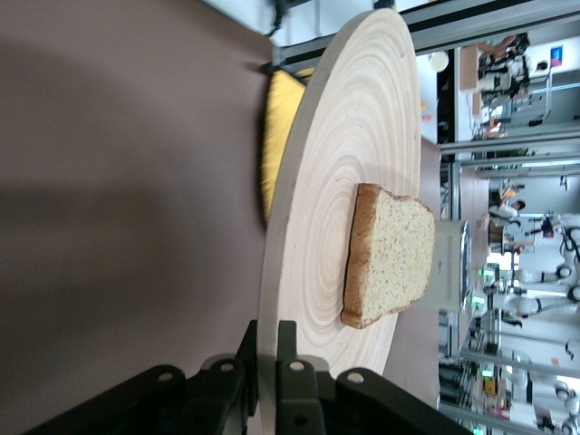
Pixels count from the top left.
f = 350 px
- Pixel (x=110, y=376) — depth (cm)? Round it. Return JSON.
- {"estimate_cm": 30}
- Based on this photo, what's the distance between pixel (x=110, y=376) and pixel (x=227, y=421) (cm)? Round it. Return JSON.
- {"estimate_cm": 27}
- How far does the camera sit from pixel (x=345, y=200) (cm)? Round it. Return JSON.
- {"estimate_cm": 24}
- Depth to pixel (x=228, y=32), please. Use cm. Round it. Return JSON.
- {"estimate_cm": 42}
- Distance of pixel (x=149, y=384) from the lens (cm)? Round it. Return JSON.
- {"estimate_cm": 11}
- Say the depth of pixel (x=195, y=195). Use cm. Round it. Return JSON.
- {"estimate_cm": 38}
- From the camera, how far is pixel (x=407, y=275) (cm)? Round it. Return JSON.
- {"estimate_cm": 31}
